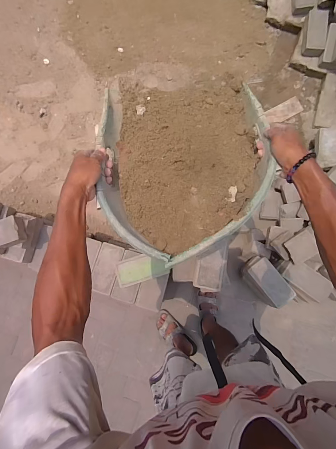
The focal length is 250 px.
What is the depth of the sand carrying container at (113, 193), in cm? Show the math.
Edge pixels: (245, 83), (169, 268)
True span ≈ 40.1 cm
Apparent span = √((245 - 169)² + (268 - 83)²) = 200 px
Depth = focal length × true span / apparent span = 250 × 40.1 / 200 = 50.1 cm
